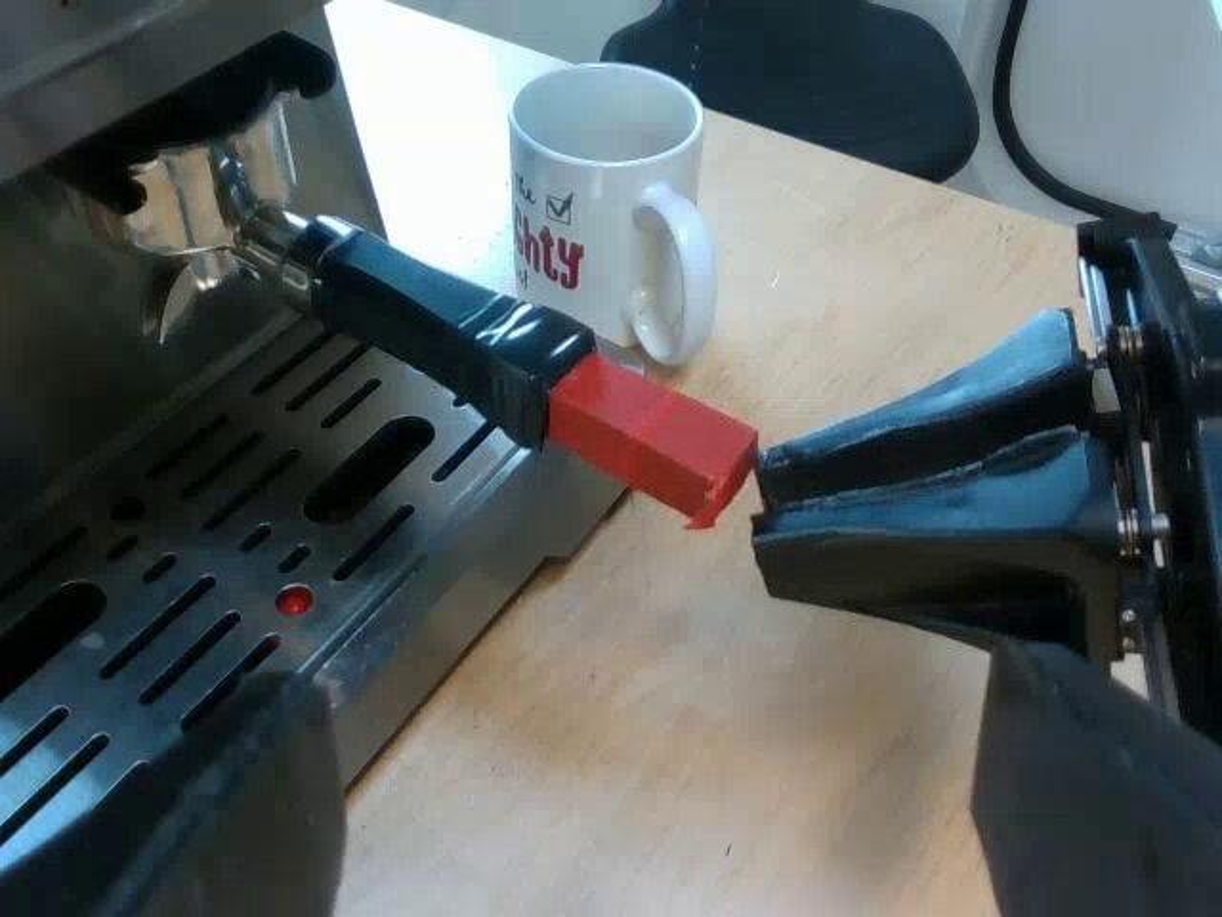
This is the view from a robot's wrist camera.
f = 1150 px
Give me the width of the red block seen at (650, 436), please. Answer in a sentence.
The real-world width of the red block seen at (650, 436) is close to 2.5 centimetres.
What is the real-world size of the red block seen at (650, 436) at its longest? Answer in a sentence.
In real life, the red block seen at (650, 436) is about 4.8 centimetres long.
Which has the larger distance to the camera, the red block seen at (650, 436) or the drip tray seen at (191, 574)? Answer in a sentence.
Of the two, the red block seen at (650, 436) and the drip tray seen at (191, 574), the farther is the drip tray.
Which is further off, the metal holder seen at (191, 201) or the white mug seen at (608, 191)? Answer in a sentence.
Of the two, the metal holder seen at (191, 201) and the white mug seen at (608, 191), the farther is the white mug.
